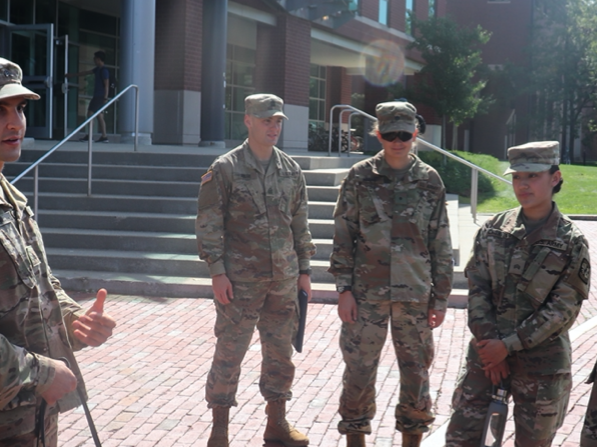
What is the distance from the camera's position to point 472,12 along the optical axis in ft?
157

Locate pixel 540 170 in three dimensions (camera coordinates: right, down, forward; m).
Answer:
(1.13, -0.25, 4.30)

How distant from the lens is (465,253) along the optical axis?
13.6 m

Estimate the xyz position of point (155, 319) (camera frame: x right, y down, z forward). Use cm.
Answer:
(-153, 104, 1023)

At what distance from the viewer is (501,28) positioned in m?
46.9

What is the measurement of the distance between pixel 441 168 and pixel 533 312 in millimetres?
20928

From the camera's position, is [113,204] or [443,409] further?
[113,204]

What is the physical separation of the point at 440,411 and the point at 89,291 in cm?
574

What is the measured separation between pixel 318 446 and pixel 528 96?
1717 inches

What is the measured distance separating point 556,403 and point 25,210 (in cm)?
255

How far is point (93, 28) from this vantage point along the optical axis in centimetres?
2357

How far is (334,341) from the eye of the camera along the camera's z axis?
932cm

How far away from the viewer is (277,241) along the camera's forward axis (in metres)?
6.11

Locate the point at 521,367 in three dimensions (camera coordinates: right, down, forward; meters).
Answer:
(1.08, 0.70, 4.46)

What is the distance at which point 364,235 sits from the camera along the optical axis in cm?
562

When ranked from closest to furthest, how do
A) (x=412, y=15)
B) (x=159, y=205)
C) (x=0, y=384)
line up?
1. (x=0, y=384)
2. (x=159, y=205)
3. (x=412, y=15)

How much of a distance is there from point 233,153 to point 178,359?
2.93m

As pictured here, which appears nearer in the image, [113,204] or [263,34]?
[113,204]

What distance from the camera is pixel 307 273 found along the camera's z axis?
6357 millimetres

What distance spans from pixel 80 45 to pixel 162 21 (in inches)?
82.6

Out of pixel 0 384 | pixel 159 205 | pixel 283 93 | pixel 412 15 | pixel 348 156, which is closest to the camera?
pixel 0 384

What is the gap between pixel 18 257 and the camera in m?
3.35

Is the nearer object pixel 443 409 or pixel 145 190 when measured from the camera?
pixel 443 409
